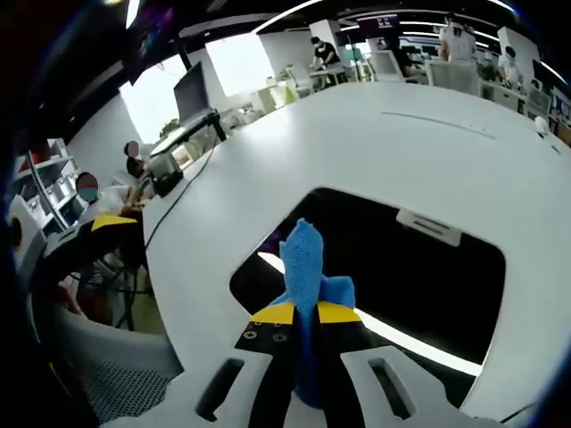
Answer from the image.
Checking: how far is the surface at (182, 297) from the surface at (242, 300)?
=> 91 mm
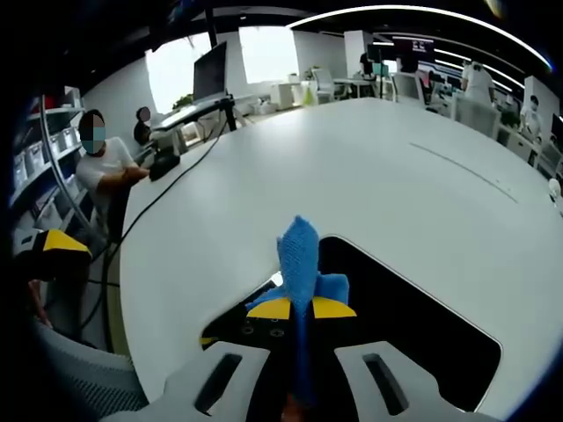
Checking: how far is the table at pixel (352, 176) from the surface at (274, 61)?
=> 5175 mm
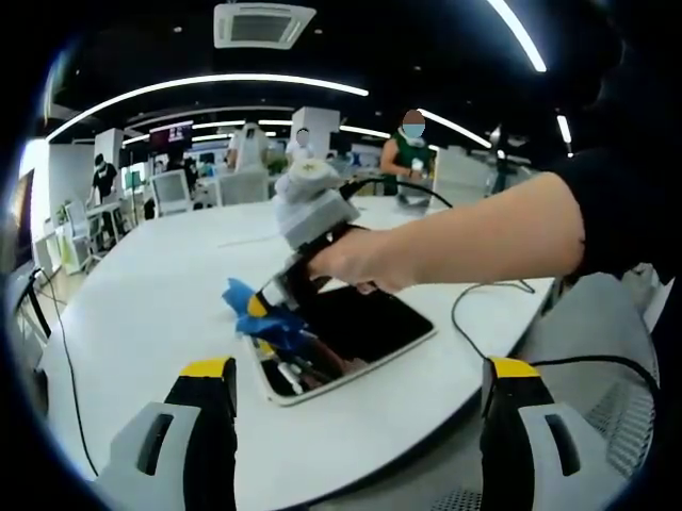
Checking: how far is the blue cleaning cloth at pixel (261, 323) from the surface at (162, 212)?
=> 2265 mm
